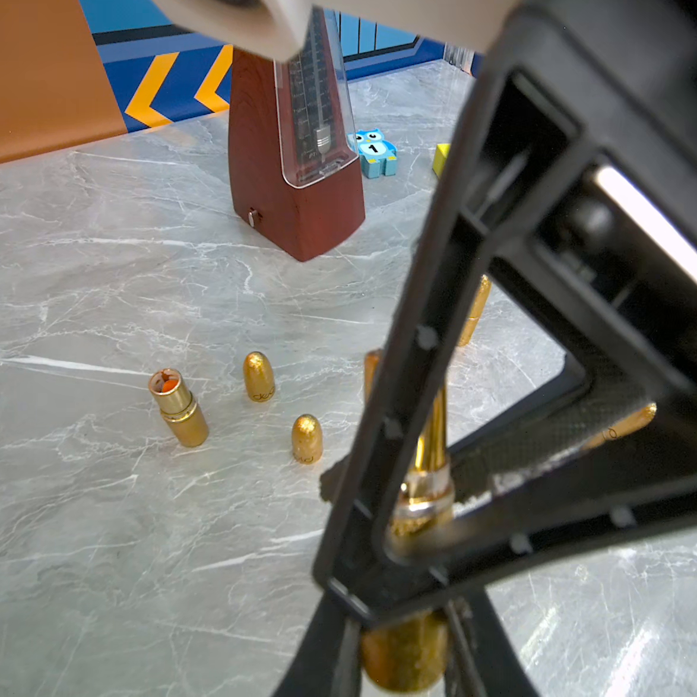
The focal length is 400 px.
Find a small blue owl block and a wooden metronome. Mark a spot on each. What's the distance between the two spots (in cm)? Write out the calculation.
Small blue owl block: at (376, 149), depth ≈ 46.7 cm
Wooden metronome: at (293, 158), depth ≈ 31.5 cm
Gap in the image plane ≈ 9.0 cm
Depth gap = 46.7 − 31.5 = 15.2 cm
Distance = √(gap in the image plane² + depth gap²) = √(9.0² + 15.2²) = 17.7 cm
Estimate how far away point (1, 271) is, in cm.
31.4
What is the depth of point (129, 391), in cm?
27.1
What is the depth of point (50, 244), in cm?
33.7
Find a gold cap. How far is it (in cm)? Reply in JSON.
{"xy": [257, 368], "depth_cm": 25.7}
